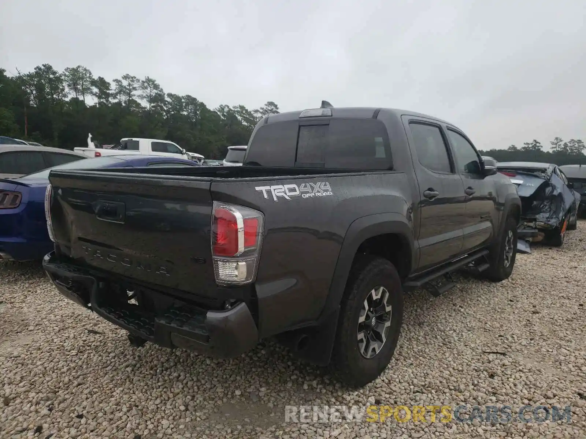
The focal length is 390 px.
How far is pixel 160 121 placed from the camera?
56.6 metres

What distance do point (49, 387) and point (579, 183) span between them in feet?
43.2

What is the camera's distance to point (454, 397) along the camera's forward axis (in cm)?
260

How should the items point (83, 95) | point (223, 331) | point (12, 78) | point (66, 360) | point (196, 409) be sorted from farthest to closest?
1. point (83, 95)
2. point (12, 78)
3. point (66, 360)
4. point (196, 409)
5. point (223, 331)

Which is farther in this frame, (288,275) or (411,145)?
(411,145)

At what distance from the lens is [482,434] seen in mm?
2264

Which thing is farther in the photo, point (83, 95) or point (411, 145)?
point (83, 95)

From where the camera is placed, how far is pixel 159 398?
248 centimetres

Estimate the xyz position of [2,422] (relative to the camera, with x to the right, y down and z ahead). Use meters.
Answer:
(-1.68, 1.17, 2.24)

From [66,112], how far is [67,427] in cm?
5211

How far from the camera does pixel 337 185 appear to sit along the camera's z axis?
231 cm

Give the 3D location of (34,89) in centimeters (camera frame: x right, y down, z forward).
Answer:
(-3121, -1570, 4688)

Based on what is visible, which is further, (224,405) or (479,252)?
(479,252)

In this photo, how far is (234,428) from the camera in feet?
7.32

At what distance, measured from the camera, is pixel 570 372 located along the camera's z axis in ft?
9.59

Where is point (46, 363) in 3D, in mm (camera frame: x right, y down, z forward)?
(-1816, 1063, 2857)

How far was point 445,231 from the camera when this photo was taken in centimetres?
347

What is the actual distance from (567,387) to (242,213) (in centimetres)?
265

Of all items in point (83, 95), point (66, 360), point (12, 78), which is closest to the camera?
point (66, 360)

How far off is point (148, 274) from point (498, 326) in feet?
10.8

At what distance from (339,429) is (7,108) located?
166 feet

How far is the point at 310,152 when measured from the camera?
342cm

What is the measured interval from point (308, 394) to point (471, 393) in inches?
44.1
